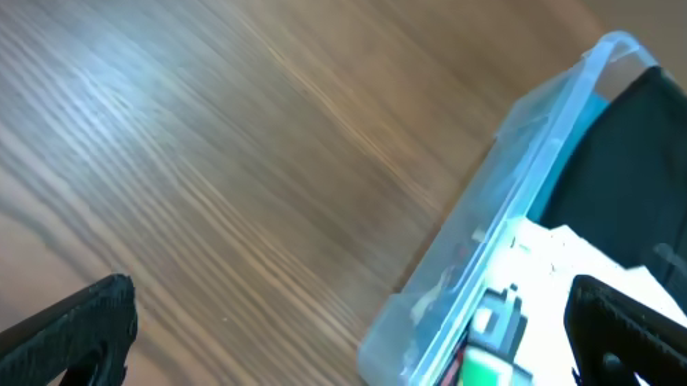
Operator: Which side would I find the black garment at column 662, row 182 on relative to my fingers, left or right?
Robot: right
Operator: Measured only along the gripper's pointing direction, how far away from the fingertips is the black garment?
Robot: approx. 10.3 inches
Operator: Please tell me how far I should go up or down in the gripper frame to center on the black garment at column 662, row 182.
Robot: 5.2 inches down
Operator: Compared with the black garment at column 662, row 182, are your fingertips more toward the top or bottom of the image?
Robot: bottom
